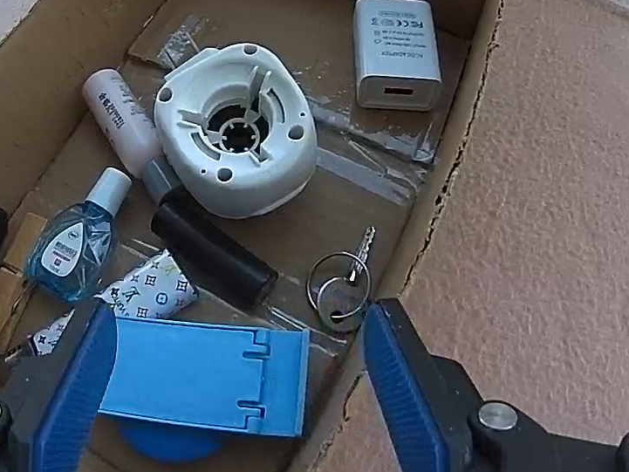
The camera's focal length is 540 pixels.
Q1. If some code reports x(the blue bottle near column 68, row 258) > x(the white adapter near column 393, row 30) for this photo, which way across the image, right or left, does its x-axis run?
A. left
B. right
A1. A.

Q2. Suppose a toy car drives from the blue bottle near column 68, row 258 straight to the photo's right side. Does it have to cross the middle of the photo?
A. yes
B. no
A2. A.

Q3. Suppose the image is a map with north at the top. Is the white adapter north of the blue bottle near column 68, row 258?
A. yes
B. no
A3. A.

